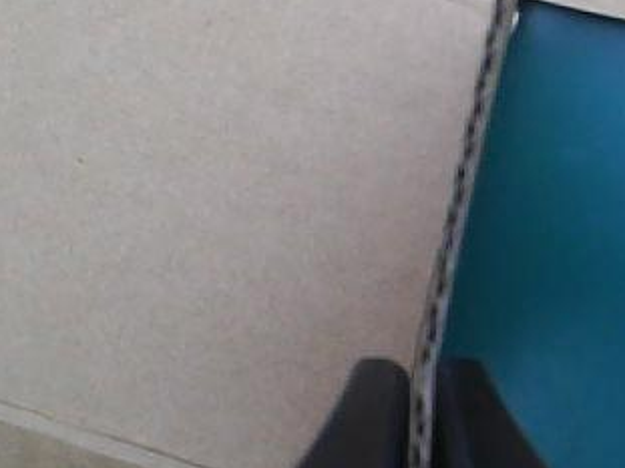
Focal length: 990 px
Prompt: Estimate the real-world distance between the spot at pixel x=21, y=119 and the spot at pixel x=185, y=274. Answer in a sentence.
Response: My estimate is 1.9 inches.

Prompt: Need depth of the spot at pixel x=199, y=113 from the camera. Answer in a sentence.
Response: It's about 8.1 inches away.

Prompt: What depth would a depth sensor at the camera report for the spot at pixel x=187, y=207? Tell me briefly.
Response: Looks like 8.3 inches.

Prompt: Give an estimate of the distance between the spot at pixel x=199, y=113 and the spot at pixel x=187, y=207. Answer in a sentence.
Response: It's about 0.8 inches.

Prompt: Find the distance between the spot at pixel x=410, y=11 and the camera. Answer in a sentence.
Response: I'd say 7.5 inches.

